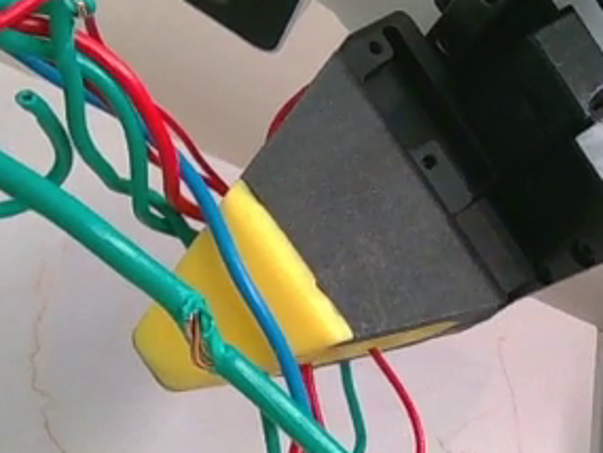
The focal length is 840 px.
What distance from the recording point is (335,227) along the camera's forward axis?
0.511 feet

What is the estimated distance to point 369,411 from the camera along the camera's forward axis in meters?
0.45

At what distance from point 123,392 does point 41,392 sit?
0.04m

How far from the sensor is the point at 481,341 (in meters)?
0.54

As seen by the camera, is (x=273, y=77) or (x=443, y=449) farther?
(x=273, y=77)

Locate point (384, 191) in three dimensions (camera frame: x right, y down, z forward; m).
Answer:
(0.016, -0.006, 0.160)

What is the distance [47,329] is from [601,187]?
35.0 cm

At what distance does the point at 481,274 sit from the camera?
0.16 metres

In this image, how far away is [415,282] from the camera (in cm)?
15.6

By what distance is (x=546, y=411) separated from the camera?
496 millimetres

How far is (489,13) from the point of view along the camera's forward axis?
16.5cm

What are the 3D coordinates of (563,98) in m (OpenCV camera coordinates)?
(0.048, -0.023, 0.151)

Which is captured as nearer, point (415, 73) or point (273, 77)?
point (415, 73)

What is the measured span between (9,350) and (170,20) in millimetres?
344

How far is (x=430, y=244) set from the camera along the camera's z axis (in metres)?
0.16

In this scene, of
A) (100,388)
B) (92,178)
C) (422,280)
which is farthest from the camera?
(92,178)

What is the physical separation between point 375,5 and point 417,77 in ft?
0.12
